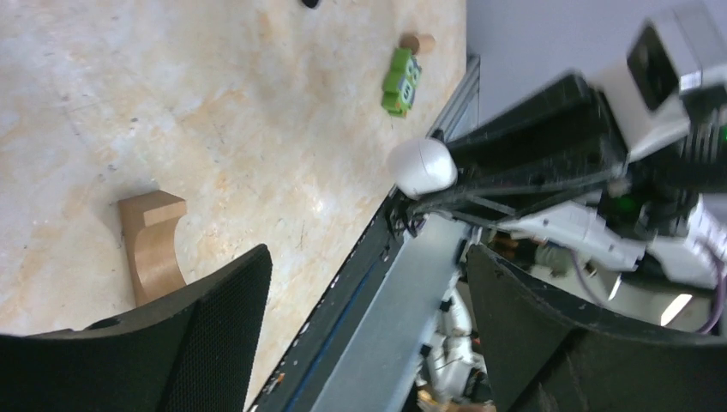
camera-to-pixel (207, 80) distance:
232 mm.
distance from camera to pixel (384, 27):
398 mm.
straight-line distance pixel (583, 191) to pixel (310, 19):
240 mm.
